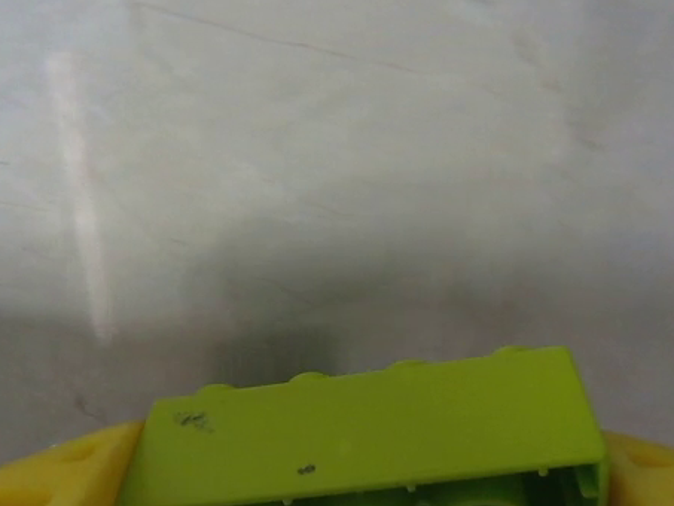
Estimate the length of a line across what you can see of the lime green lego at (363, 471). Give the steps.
Real size ≈ 6.3 cm
Edge pixels: (128, 471), (607, 471)
Apparent size = 607 - 128 = 479 px
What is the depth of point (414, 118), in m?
0.10
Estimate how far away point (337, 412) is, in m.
0.08
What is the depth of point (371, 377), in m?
0.08
